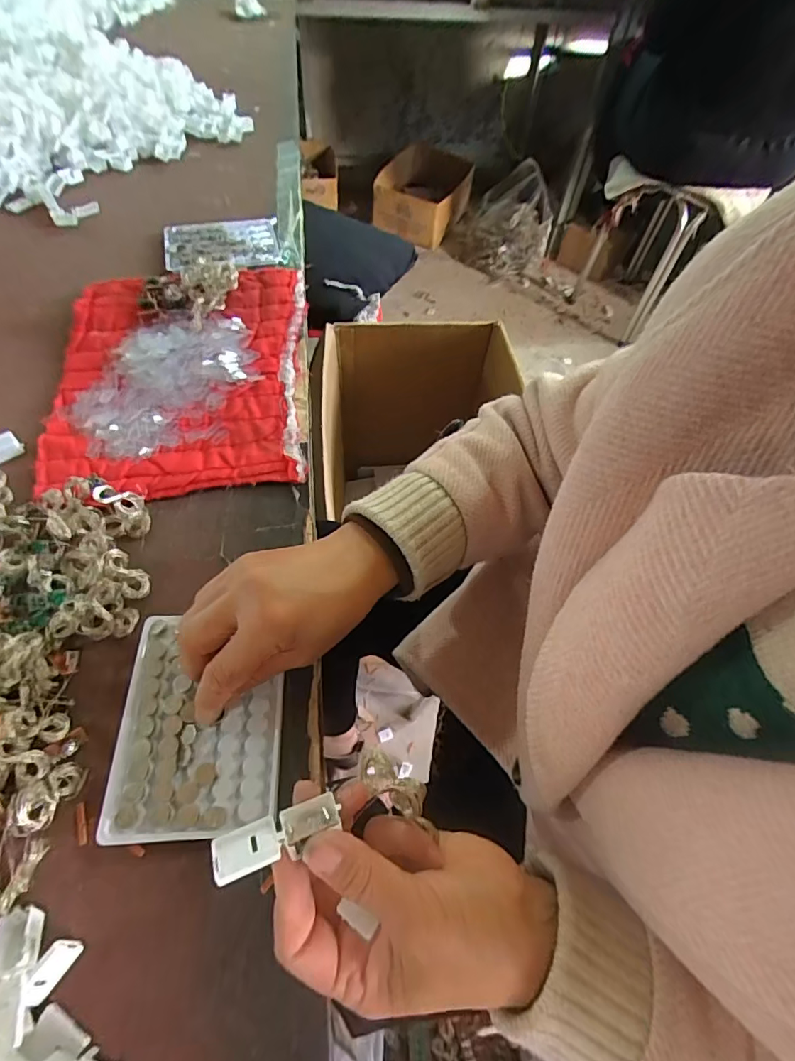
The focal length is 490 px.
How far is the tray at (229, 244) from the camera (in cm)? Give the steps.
Edge pixels: (163, 250), (279, 242)
Real span ~ 14.0 cm
Span in pixels = sqrt((279 - 163)**2 + (250 - 242)**2) = 116 px
Distance = focal length * real span / span in pixels = 490 * 14.0 / 116 = 59.1 cm
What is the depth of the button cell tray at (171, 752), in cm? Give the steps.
Edge pixels: (177, 616), (177, 842)
Real span ~ 13.9 cm
Span in pixels = 842 - 616 = 226 px
Distance = focal length * real span / span in pixels = 490 * 13.9 / 226 = 30.1 cm
